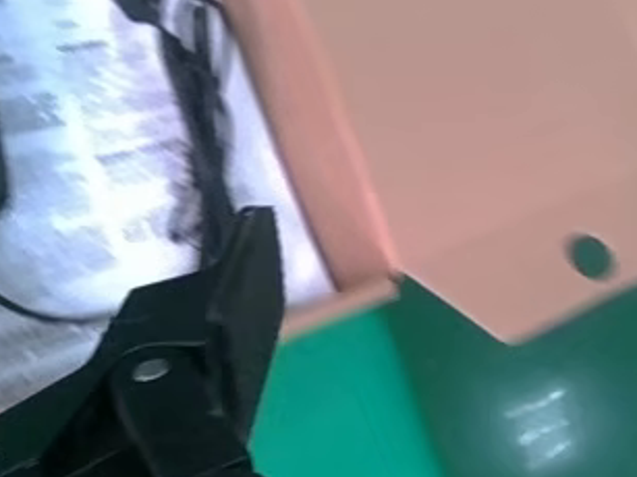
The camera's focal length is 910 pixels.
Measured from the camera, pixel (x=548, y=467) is 41.5 centimetres away.
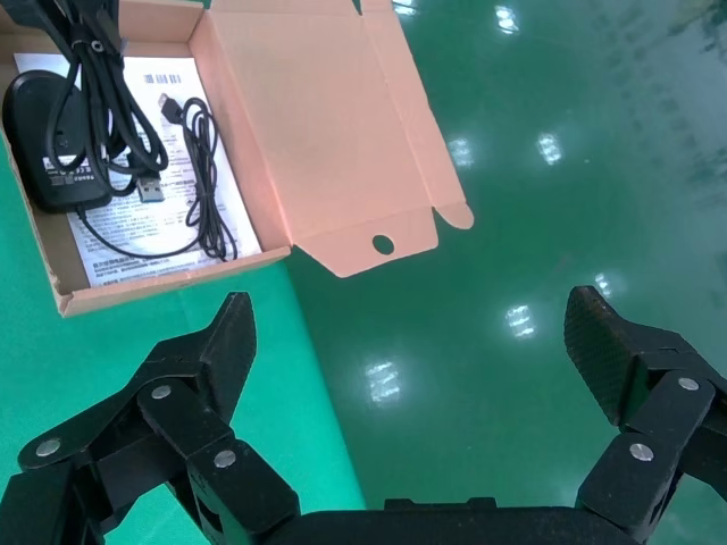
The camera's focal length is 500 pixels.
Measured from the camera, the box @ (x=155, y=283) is 36.8 centimetres away.
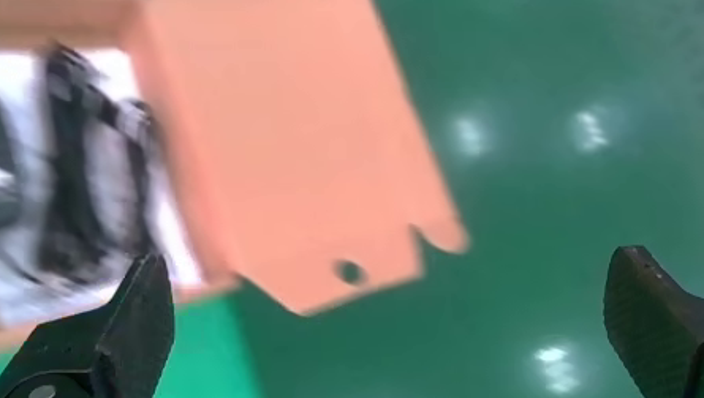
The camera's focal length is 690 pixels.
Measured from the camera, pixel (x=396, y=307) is 65.0 centimetres away.
